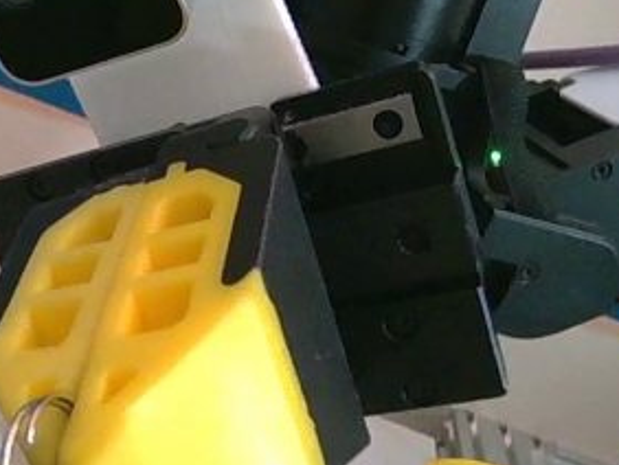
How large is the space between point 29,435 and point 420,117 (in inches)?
3.85

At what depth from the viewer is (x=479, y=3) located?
0.236 metres

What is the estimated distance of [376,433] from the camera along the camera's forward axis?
0.687 meters

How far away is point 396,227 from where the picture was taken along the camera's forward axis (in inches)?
6.81

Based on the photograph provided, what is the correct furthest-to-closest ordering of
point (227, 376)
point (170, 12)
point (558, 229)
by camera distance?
point (558, 229) > point (170, 12) > point (227, 376)

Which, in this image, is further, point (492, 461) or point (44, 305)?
point (492, 461)

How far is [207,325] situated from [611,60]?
0.252 metres

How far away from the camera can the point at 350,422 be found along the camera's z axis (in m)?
0.144

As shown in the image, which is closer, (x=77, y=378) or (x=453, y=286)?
(x=77, y=378)

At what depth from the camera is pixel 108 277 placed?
0.134 meters

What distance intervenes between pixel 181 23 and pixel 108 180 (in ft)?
0.116

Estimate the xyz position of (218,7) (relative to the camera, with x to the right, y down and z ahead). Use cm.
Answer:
(-1.8, -4.5, 16.9)

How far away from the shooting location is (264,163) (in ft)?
0.474

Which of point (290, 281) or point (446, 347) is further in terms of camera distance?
point (446, 347)

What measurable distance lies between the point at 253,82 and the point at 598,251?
0.413 feet

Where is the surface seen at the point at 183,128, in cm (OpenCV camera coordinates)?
(-2.6, -2.2, 17.7)

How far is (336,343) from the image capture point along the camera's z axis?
0.488 ft

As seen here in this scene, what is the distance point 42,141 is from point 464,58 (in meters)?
0.545

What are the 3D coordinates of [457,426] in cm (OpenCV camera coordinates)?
(12.0, 16.0, 74.6)

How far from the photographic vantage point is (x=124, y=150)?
0.174m

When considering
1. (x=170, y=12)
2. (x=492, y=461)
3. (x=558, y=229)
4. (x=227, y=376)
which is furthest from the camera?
(x=492, y=461)

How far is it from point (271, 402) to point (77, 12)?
8.9 centimetres

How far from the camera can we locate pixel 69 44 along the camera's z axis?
168mm
